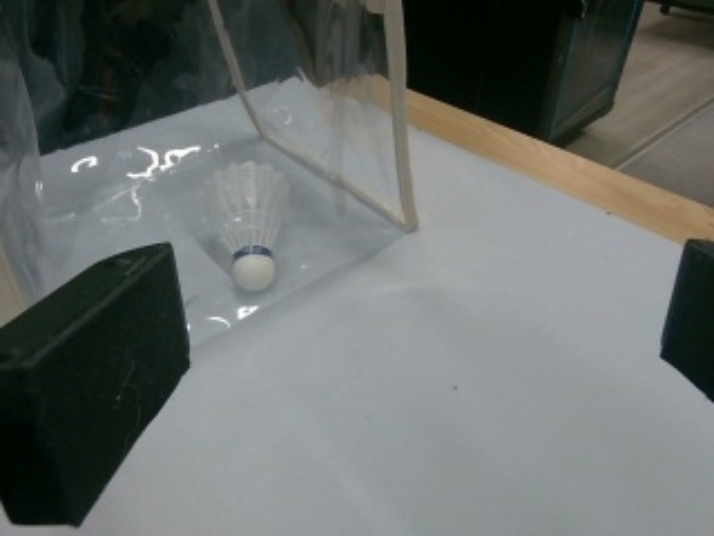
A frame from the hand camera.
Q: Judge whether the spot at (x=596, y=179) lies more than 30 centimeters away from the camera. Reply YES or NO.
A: YES
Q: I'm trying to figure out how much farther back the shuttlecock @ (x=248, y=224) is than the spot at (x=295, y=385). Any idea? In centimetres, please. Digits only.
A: 5.2
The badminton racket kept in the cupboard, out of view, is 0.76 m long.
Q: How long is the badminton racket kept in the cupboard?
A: The badminton racket in the cupboard is 0.76 m long.
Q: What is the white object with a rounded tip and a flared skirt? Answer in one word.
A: Shuttlecock
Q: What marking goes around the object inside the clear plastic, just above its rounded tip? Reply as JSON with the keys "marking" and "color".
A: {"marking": "band", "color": "blue"}
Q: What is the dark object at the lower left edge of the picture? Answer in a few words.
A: A black gripper finger
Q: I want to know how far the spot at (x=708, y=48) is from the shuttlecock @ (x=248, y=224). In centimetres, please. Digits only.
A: 328.9
